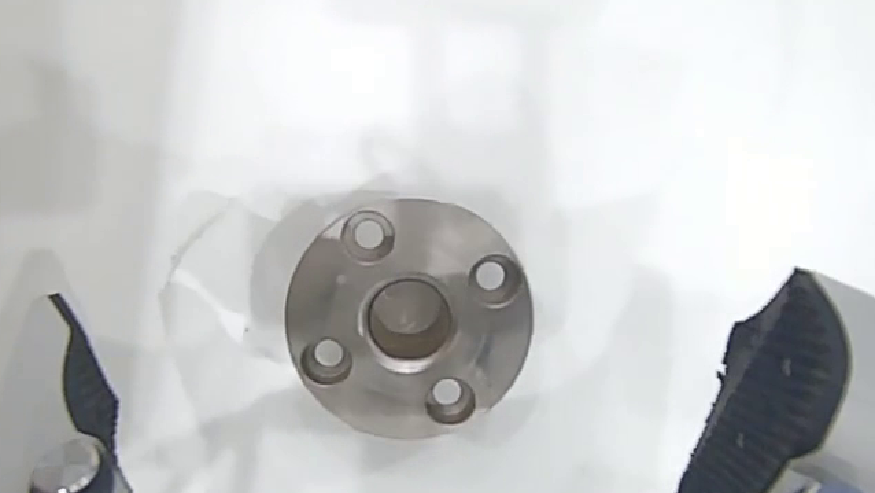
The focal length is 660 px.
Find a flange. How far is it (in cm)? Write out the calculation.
Location: (412, 315)
Opposite edges: (285, 319), (531, 319)
Apparent size = 531 - 285 = 246 px
Real size ≈ 5.5 cm
Distance = focal length · real size / apparent size = 660 · 5.5 / 246 = 14.8 cm
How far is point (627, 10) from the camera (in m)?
0.160
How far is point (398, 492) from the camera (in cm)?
18.0
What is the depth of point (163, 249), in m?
0.169
